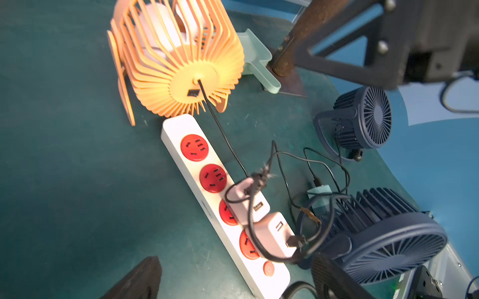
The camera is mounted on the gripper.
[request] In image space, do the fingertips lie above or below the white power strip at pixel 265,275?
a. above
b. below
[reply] a
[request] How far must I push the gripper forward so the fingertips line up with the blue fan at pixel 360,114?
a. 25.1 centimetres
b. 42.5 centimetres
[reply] a
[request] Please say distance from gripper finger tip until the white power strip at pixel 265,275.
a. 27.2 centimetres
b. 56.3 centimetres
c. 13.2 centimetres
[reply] c
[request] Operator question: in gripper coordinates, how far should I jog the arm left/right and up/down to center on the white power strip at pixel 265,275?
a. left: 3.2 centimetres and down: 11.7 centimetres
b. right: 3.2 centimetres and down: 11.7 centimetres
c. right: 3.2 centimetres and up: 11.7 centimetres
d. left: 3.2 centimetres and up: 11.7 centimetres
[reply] b
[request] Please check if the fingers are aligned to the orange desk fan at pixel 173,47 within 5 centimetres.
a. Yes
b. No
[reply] b
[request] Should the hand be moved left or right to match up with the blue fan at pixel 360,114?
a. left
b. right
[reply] b
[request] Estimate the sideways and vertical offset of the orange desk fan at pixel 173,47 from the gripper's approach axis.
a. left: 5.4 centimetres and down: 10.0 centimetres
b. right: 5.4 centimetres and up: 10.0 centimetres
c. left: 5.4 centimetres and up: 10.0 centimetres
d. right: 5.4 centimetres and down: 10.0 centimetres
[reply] c
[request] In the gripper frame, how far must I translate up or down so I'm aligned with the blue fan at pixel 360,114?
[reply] up: 0.8 centimetres
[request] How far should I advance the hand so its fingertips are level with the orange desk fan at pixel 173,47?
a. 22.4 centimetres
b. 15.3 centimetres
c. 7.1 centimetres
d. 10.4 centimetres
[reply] d
